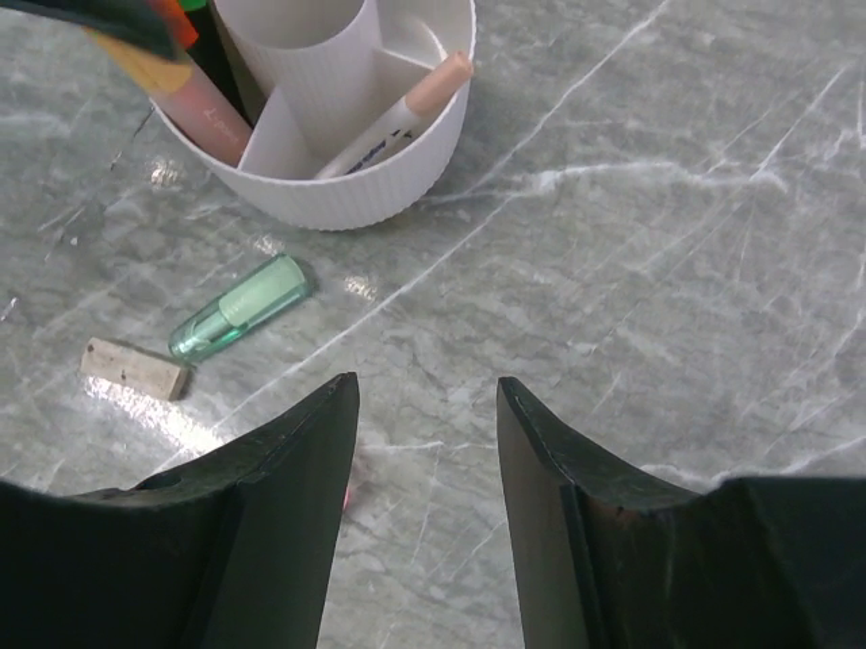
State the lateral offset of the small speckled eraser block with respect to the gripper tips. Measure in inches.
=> Relative to the jaws, the side-to-side position of the small speckled eraser block is 6.8 inches to the left.
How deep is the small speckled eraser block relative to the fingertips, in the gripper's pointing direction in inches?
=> Depth-wise, along the approach, the small speckled eraser block lies in front of the fingers by 3.4 inches.
